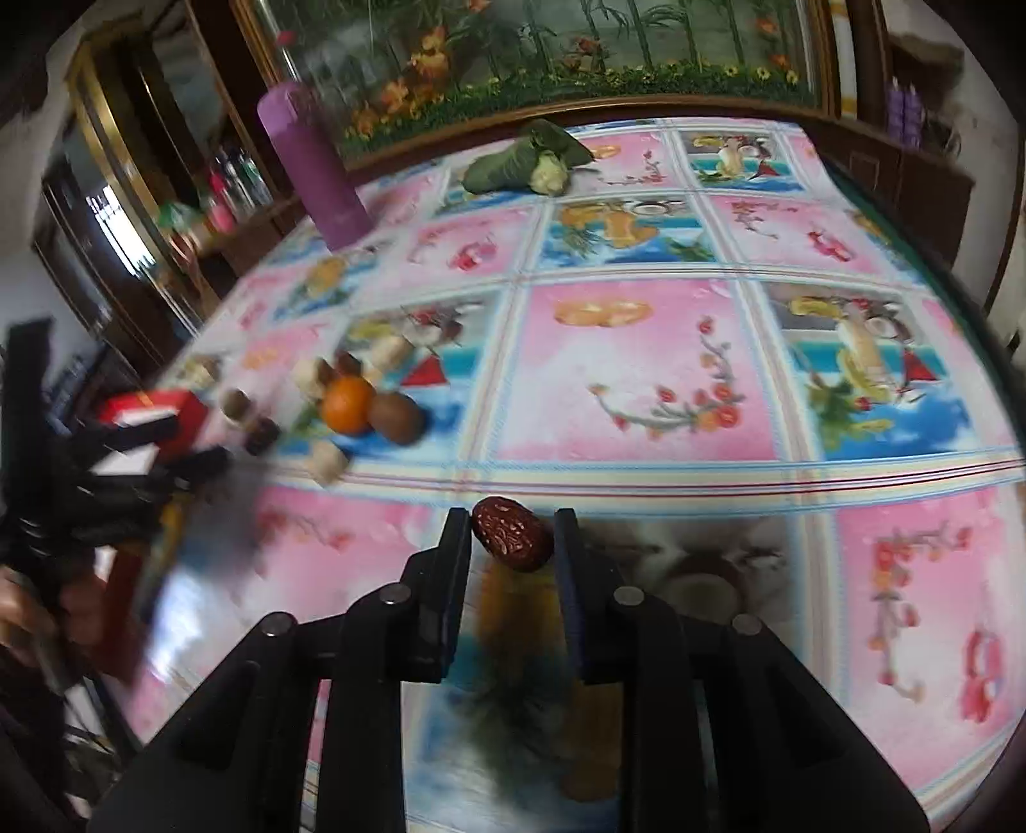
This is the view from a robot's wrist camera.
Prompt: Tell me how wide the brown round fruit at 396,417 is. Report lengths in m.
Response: 0.03 m

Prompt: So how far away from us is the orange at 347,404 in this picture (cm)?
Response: I'd say 19 cm.

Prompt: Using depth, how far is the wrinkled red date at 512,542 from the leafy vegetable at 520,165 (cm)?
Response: roughly 36 cm

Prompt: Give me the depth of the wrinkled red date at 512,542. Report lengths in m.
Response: Maybe 0.12 m.

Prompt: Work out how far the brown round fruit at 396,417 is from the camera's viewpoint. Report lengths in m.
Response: That's 0.18 m.

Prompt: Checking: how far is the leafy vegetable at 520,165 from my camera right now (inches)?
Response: The camera is 13 in from the leafy vegetable at 520,165.

